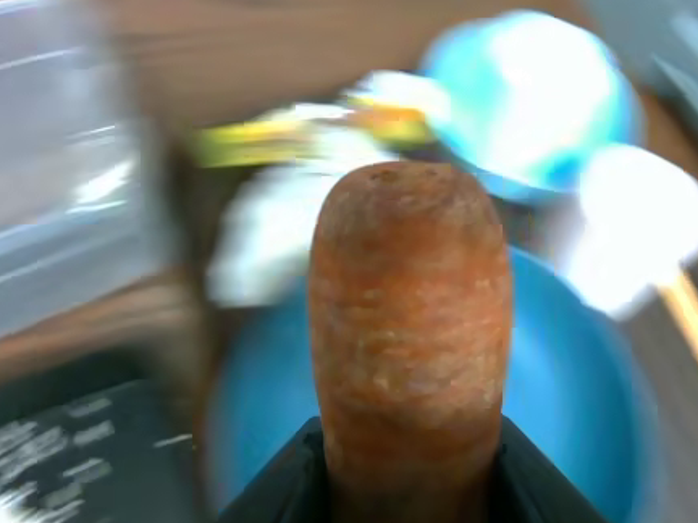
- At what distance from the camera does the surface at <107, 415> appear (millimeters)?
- Roughly 293 millimeters from the viewpoint.
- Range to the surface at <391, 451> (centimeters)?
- It's about 7.2 centimeters away.
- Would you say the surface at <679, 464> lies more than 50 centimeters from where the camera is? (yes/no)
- No.
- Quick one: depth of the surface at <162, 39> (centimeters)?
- The camera is 38.7 centimeters from the surface at <162, 39>.
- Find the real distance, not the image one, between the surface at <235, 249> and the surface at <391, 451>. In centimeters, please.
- 26.6 centimeters
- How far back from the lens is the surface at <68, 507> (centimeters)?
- I'd estimate 27.6 centimeters.
